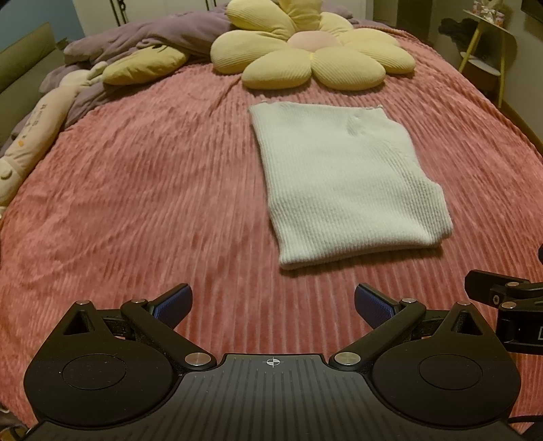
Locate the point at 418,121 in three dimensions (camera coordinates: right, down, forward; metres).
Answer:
(0.262, -0.184, 0.373)

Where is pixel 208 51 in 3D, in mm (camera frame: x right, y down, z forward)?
(-194, -523, 621)

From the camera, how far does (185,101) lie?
51.7 centimetres

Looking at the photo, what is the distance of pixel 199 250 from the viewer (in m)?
0.285

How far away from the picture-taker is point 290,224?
0.849 feet

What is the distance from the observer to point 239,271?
0.269 m

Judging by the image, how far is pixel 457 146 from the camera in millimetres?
335

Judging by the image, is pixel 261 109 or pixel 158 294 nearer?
pixel 158 294

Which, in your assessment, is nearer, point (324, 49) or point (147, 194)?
point (147, 194)

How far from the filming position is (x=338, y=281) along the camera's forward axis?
0.807 ft

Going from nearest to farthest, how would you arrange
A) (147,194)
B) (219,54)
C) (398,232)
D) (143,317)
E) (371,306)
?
(143,317), (371,306), (398,232), (147,194), (219,54)

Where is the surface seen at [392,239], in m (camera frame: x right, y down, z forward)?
(0.121, 0.015, 0.236)

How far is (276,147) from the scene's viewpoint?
0.303 metres

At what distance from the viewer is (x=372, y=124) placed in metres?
0.338

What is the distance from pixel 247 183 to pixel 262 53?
415 mm

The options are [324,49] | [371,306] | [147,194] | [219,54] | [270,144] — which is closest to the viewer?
[371,306]

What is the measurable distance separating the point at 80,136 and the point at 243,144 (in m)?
0.521

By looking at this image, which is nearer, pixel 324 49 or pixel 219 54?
pixel 324 49

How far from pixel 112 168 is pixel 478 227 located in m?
0.611

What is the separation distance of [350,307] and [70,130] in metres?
0.870

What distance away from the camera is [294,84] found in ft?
1.511

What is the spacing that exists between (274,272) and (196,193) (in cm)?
16.7

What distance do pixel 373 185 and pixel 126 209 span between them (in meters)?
0.354
